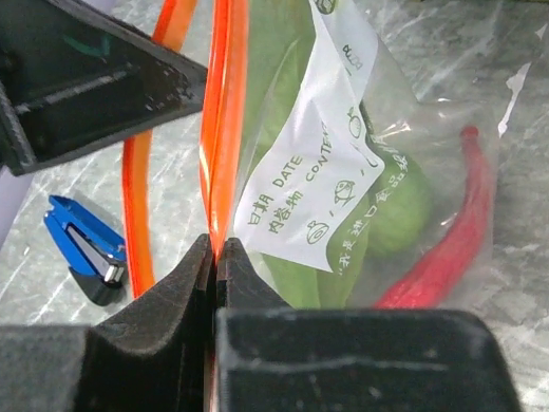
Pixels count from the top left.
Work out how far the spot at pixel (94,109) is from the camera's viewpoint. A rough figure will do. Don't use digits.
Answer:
seven inches
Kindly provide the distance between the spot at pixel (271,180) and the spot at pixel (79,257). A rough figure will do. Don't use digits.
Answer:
fourteen inches
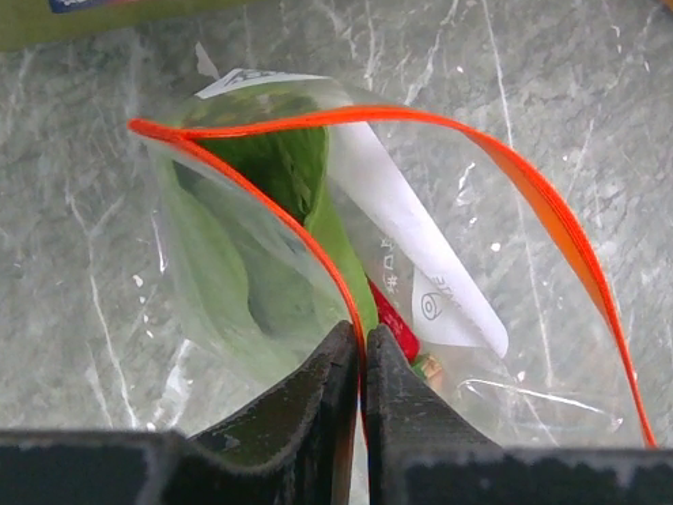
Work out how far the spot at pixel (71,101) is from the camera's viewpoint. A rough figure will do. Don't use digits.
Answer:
thirteen inches
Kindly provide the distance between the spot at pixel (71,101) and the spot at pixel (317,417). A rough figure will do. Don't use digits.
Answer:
twelve inches
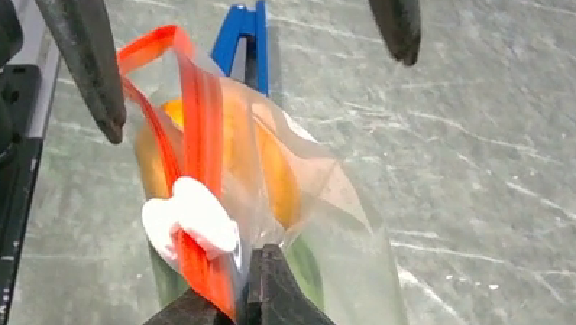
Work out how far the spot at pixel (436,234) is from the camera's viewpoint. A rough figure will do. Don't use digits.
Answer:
eighteen inches
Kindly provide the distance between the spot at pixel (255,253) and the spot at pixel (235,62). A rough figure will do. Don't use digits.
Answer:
seventeen inches
